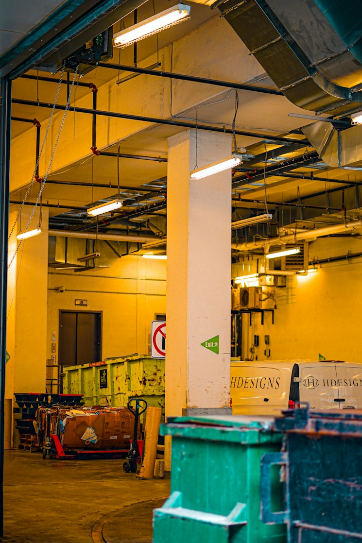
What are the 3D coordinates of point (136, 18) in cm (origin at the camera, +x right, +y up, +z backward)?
(-64, 368, -1130)

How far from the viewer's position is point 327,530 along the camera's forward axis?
367 centimetres

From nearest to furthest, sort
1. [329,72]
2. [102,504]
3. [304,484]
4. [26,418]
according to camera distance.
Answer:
[304,484]
[329,72]
[102,504]
[26,418]

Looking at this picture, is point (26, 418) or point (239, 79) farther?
point (26, 418)

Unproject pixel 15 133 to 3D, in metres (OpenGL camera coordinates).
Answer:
(-3.63, 3.02, -16.91)

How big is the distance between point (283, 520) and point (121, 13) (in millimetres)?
4908

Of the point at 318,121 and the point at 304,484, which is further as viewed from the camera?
the point at 318,121

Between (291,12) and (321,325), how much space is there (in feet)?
53.0

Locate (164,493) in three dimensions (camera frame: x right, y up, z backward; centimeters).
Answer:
(-24, -319, -1082)

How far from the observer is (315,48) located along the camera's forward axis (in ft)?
26.6

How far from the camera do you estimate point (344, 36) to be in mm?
7770

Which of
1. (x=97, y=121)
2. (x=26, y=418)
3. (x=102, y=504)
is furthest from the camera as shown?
(x=26, y=418)

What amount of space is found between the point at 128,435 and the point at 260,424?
40.0ft

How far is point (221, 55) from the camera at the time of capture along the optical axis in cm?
1090

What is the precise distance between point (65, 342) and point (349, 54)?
18162mm

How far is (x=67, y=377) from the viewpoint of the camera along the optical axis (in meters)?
20.3

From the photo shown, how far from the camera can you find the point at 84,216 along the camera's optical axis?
21.9 metres

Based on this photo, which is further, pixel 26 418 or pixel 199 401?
pixel 26 418

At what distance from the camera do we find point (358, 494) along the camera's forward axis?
140 inches

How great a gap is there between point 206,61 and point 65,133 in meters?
4.76

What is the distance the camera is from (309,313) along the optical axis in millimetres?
23841

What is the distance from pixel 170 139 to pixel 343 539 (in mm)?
10426

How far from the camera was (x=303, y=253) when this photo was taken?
22.3 meters
